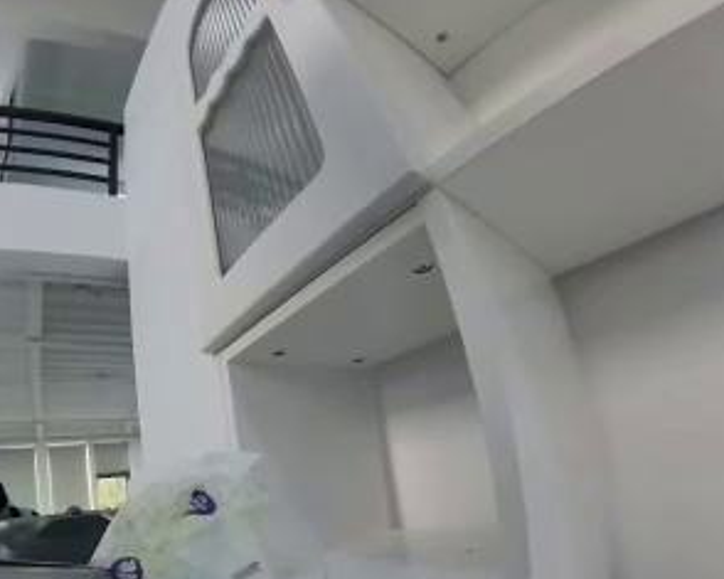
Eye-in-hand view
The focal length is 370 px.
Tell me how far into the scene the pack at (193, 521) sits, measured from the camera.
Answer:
0.141 metres, roughly.
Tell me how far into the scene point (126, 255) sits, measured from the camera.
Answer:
1.729 metres, roughly.
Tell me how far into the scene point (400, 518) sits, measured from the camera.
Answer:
0.463 metres, roughly.
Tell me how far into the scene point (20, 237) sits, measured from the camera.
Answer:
1.370 metres, roughly.
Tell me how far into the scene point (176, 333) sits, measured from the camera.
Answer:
1.131 metres, roughly.
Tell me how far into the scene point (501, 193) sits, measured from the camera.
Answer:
0.262 metres, roughly.
